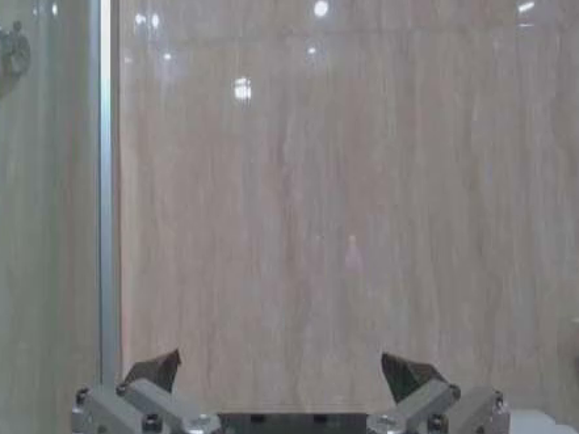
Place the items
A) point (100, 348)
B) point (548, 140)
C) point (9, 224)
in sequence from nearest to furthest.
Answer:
point (9, 224) → point (100, 348) → point (548, 140)

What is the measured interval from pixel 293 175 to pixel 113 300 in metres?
0.414

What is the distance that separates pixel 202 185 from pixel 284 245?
0.646ft

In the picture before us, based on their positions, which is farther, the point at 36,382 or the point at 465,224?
the point at 465,224

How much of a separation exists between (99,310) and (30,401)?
22.0 centimetres

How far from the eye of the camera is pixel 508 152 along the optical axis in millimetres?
929

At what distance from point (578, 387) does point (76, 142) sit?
1.026 m

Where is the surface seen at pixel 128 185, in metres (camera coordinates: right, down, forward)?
(-0.347, -0.050, 0.889)

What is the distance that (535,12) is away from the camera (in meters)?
0.985

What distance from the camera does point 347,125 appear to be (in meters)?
0.929

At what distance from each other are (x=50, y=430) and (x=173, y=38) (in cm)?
64.2

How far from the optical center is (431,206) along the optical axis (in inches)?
35.69

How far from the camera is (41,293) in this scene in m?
0.633

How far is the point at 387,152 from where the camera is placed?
0.924 m

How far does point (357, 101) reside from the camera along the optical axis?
938mm

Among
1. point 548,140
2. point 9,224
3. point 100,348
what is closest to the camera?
point 9,224

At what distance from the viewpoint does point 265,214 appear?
891 millimetres

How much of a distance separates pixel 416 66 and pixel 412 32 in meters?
0.060

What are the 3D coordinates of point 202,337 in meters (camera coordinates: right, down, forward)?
(-0.176, 0.181, 0.840)

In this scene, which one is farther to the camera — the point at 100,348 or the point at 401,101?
the point at 401,101

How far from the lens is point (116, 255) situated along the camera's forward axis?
85.0 centimetres

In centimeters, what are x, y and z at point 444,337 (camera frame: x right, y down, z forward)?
(30.5, 18.1, 86.3)

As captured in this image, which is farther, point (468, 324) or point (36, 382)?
point (468, 324)
